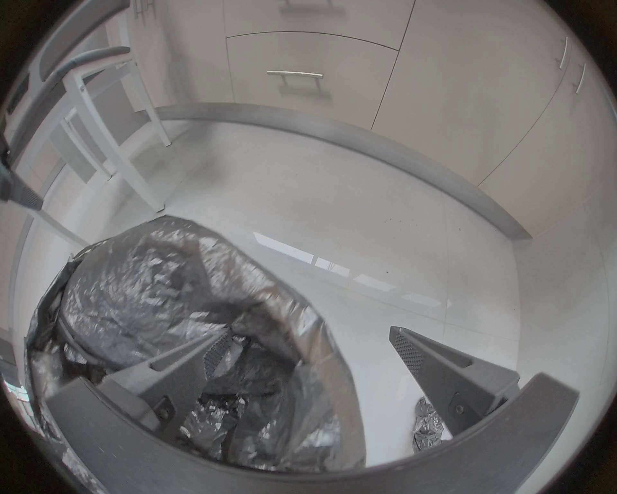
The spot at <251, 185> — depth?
about 16.3 inches
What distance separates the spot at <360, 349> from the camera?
about 11.0 inches
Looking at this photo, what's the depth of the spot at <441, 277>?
about 13.9 inches
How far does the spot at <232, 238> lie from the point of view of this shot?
about 13.7 inches
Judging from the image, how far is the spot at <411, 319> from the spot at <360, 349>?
about 5.2 inches
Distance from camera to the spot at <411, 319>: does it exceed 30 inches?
no
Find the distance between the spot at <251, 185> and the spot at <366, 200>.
about 12.2 inches
